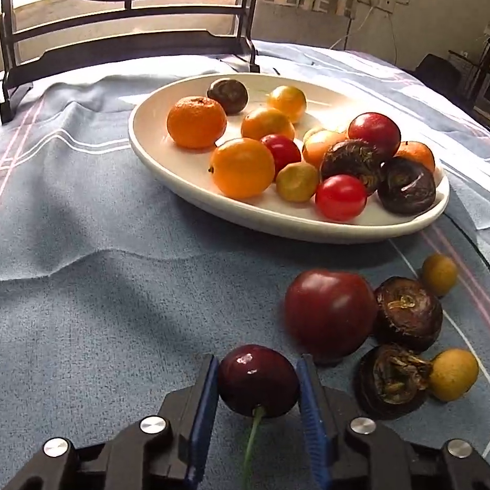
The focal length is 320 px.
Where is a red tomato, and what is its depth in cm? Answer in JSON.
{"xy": [340, 197], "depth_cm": 18.1}
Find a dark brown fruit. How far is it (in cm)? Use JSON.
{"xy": [410, 316], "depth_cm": 14.3}
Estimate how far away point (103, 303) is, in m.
0.143
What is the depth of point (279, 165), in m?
0.199
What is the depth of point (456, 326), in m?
0.169
